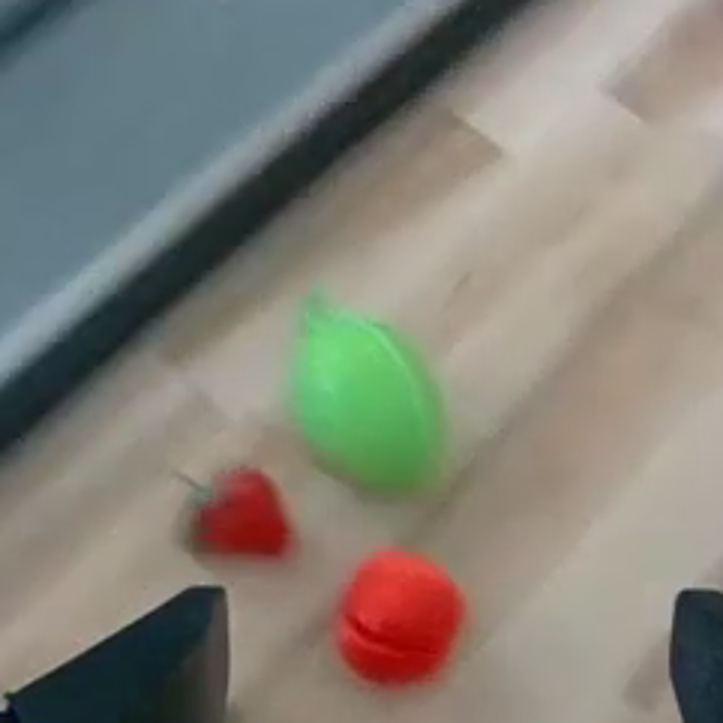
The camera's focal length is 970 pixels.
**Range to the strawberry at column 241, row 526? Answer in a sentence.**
The z-distance from the camera to the strawberry at column 241, row 526 is 0.341 metres.

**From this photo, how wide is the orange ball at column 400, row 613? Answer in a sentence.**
The real width of the orange ball at column 400, row 613 is roughly 0.041 metres.

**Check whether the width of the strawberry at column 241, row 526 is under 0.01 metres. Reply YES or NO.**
NO

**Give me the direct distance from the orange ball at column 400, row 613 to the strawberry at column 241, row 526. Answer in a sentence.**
Taking depth into account, the orange ball at column 400, row 613 and the strawberry at column 241, row 526 are 0.068 metres apart.

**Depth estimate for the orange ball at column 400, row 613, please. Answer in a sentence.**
The camera's distance to the orange ball at column 400, row 613 comes out to 0.311 metres.

